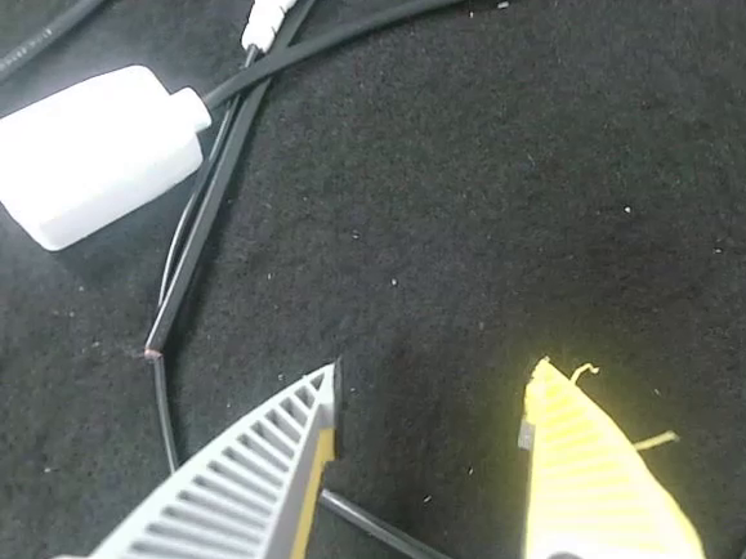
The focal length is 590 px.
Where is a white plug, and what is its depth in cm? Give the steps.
Position in the image: (90, 152)
Edges: (70, 88), (131, 210)
Span in pixels = √((131 − 70)² + (210 − 88)²) = 136 px
Physical span ≈ 3.8 cm
Distance = focal length × physical span / span in pixels = 590 × 3.8 / 136 = 16.5 cm
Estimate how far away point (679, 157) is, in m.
0.202
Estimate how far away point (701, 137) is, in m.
0.206
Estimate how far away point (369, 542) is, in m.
0.150
